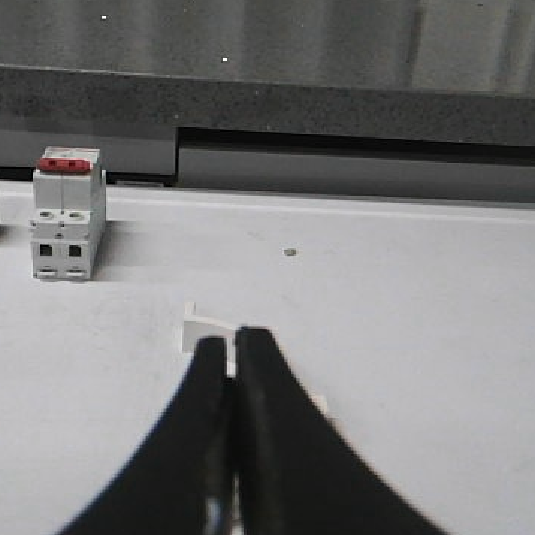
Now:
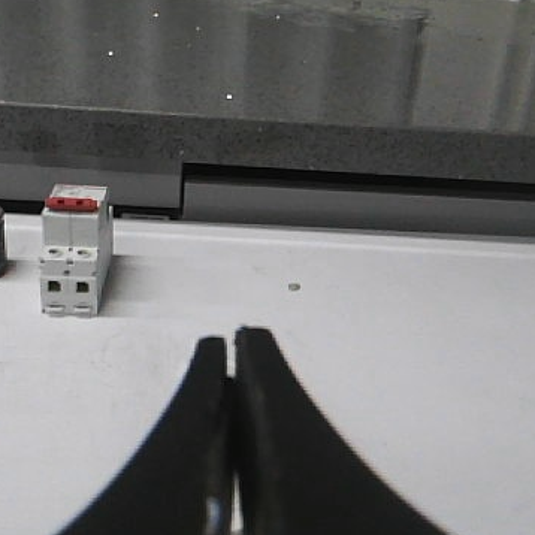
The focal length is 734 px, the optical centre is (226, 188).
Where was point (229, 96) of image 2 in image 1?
[225, 59]
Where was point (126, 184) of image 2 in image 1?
[120, 150]
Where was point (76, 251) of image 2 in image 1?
[69, 214]
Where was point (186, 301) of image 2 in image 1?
[181, 265]
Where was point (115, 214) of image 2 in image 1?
[109, 180]
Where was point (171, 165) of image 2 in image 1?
[165, 129]
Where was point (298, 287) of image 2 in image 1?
[294, 252]
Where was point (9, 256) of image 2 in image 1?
[1, 221]
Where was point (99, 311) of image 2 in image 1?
[92, 276]
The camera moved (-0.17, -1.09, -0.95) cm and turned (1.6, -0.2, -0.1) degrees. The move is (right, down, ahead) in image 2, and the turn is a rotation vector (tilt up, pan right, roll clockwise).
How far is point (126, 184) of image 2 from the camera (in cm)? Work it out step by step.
In image 1: (120, 150)
Lens distortion: small
With the camera's turn undone = (120, 150) rotated by (-1.6, 0.2, 0.1) degrees = (123, 170)
Parallax in y = 170 - 184 = -14 px
Pixels from centre = 170 - 188 = -18 px
Depth = (focal length × move down - pixels from centre × move ahead) / parallax = (734 × (-1.09) - (-18) × (-0.95)) / (-14) = (-800.06 - 17.1) / (-14) = -817.16 / (-14) = 58.4 cm
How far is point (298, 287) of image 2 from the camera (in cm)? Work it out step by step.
In image 1: (294, 252)
Lens distortion: small
With the camera's turn undone = (294, 252) rotated by (-1.6, 0.2, 0.1) degrees = (297, 273)
Parallax in y = 273 - 287 = -14 px
Pixels from centre = 273 - 188 = 85 px
Depth = (focal length × move down - pixels from centre × move ahead) / parallax = (734 × (-1.09) - 85 × (-0.95)) / (-14) = (-800.06 - (-80.75)) / (-14) = -719.31 / (-14) = 51.4 cm
